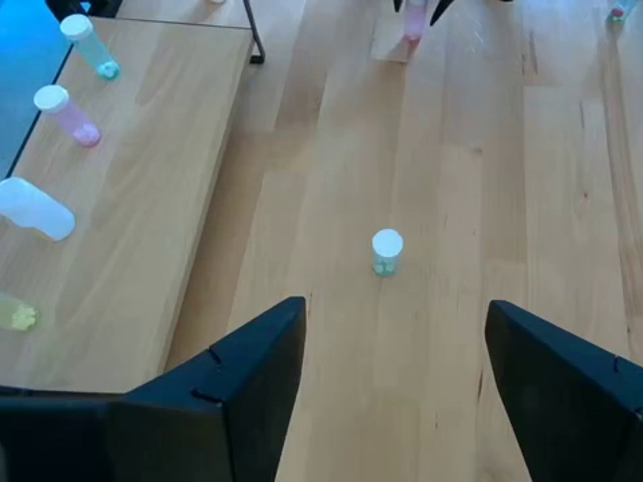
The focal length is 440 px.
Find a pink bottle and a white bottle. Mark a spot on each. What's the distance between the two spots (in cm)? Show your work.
Pink bottle: at (52, 101), depth ≈ 37.0 cm
White bottle: at (20, 201), depth ≈ 34.3 cm
Offset in the image plane ≈ 9.0 cm
Depth offset = 37.0 - 34.3 = 2.7 cm
Distance = sqrt(offset in the image plane^2 + depth offset^2) = sqrt(9.0^2 + 2.7^2) = 9.4 cm
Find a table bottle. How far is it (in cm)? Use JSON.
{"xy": [77, 26], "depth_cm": 40.1}
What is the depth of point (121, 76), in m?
0.459
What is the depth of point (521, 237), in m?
0.444
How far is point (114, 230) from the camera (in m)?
0.396
